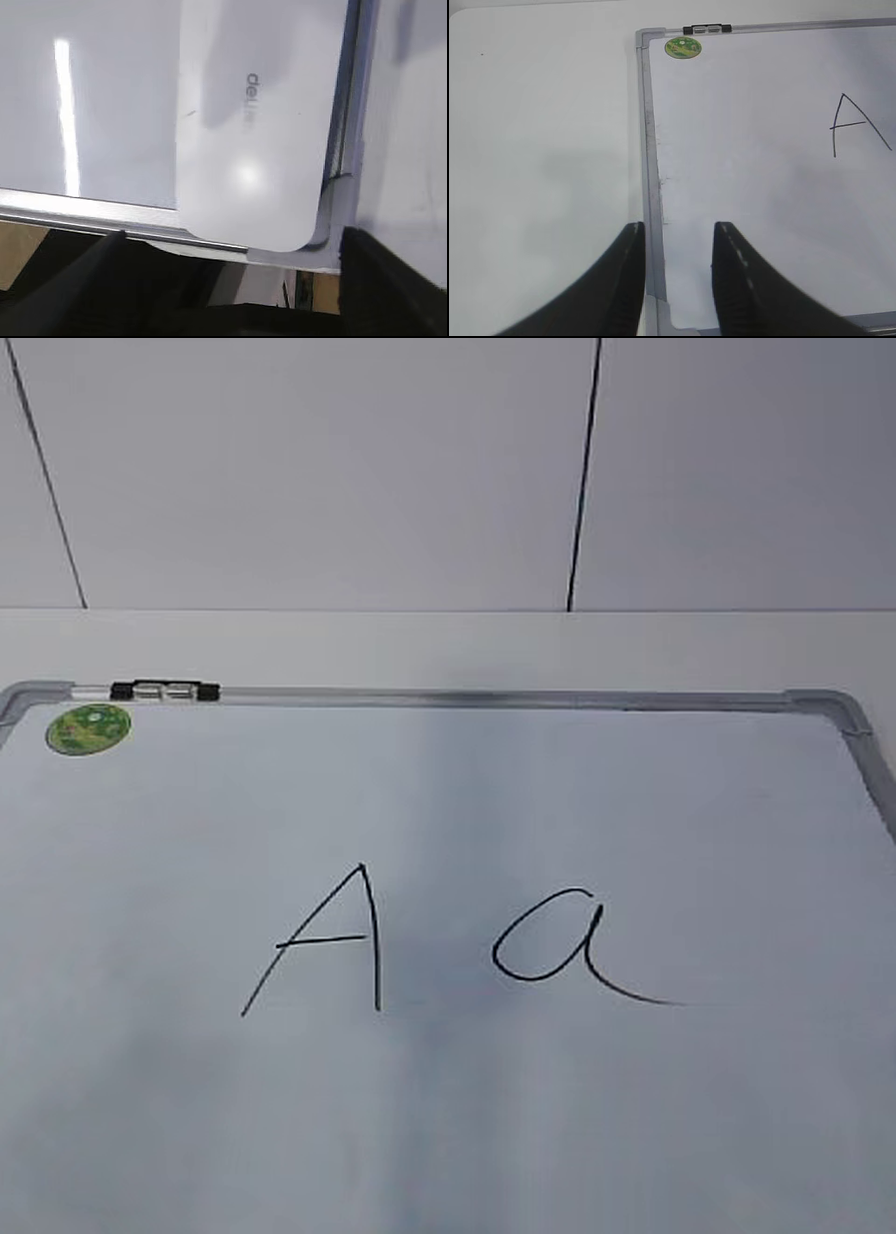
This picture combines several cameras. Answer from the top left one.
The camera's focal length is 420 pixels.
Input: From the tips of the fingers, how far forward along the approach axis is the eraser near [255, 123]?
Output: 57 mm
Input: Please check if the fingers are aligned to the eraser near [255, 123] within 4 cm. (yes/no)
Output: Yes
